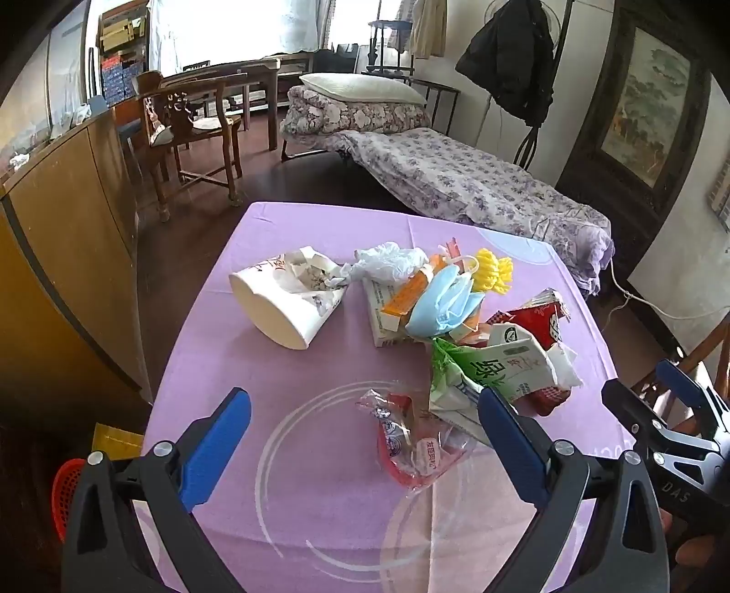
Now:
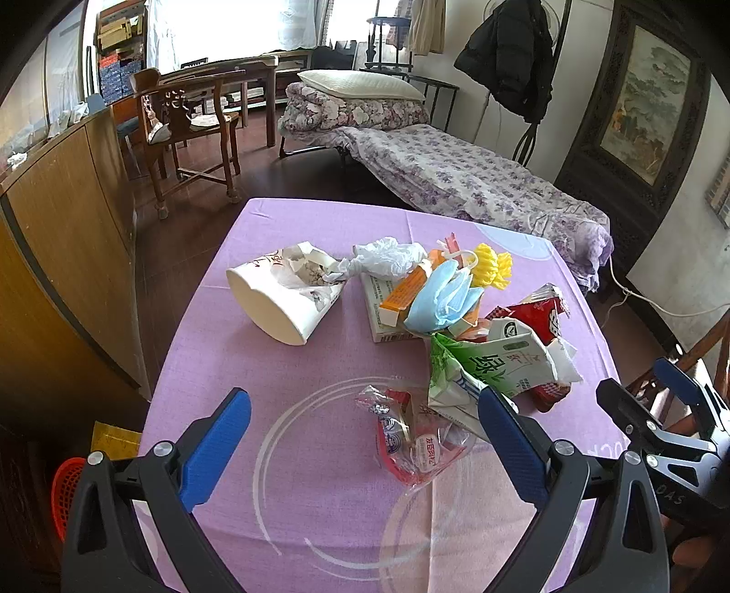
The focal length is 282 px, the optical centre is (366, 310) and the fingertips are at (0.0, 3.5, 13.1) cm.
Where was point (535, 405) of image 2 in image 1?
[535, 409]
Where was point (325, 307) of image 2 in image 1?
[327, 312]
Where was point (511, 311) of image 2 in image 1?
[512, 316]
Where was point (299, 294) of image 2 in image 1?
[301, 299]
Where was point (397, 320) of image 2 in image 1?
[398, 325]
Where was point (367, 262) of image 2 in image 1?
[369, 267]
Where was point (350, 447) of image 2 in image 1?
[352, 451]
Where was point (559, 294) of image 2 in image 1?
[560, 299]
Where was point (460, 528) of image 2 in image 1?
[461, 530]
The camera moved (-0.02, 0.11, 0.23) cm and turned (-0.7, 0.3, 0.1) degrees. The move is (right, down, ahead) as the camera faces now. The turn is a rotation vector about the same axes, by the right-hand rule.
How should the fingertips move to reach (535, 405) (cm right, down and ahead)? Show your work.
Match in image 1: (535, 409)
Lens distortion: too large to triangulate
Estimated depth ≈ 20.3 cm
Right of the camera ≈ 14.8 cm
Down from the camera ≈ 8.2 cm
From the fingertips = (right, down, depth) − fingertips = (14.8, 8.2, 20.3) − (0.0, 3.5, 13.1) = (14.8, 4.7, 7.2) cm
Would closing now pinch that exact spot? no
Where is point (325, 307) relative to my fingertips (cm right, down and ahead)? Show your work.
Match in image 1: (327, 312)
Lens distortion: small
Without the rotation = (327, 312) rotated by (0.7, -0.3, -0.1) degrees = (325, 309)
Parallax in y = 309 − 307 = 2 px, too small to triangulate
Estimated depth ≈ 22.1 cm
Right of the camera = (x − centre x) × depth / focal length = (325 − 366) × 22.1 / 282 = -3.2 cm
Down from the camera = (y − centre y) × depth / focal length = (307 − 310) × 22.1 / 282 = -0.2 cm
From the fingertips = (right, down, depth) − fingertips = (-3.2, -0.2, 22.1) − (0.0, 3.5, 13.1) = (-3.2, -3.7, 9.0) cm
Would closing now pinch that exact spot? no
